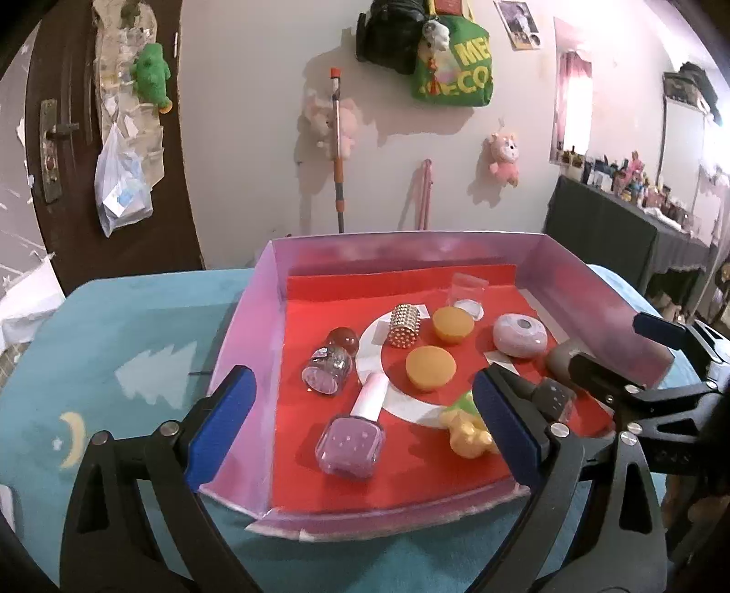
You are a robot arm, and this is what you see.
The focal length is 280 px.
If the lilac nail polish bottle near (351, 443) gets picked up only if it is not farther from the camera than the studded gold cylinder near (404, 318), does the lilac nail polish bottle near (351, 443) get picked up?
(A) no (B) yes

B

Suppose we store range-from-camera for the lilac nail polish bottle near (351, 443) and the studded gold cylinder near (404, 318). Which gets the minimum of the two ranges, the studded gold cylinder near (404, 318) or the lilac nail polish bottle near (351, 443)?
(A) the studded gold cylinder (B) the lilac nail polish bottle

B

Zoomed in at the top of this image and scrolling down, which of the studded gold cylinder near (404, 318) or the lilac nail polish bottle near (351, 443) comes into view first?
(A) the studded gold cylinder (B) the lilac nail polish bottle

A

